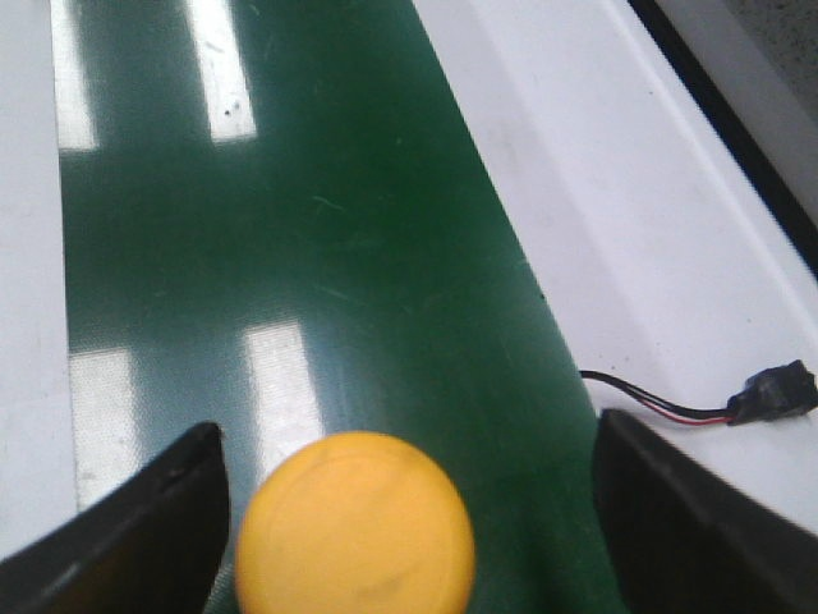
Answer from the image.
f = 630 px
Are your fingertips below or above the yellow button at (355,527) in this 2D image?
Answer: above
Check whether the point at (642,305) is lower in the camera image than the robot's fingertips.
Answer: no
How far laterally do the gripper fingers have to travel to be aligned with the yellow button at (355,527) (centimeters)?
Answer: left 1.1 centimeters
